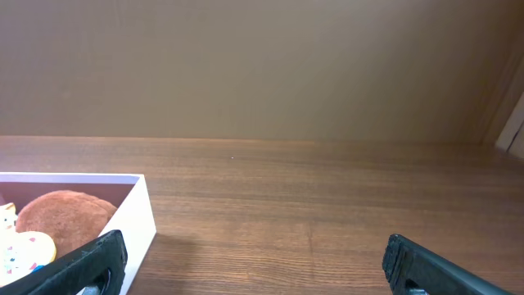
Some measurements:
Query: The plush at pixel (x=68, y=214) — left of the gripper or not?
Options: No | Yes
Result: Yes
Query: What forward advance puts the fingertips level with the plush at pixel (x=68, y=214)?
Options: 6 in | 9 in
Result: 6 in
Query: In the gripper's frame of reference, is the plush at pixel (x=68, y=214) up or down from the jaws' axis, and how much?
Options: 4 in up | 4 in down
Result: 4 in down
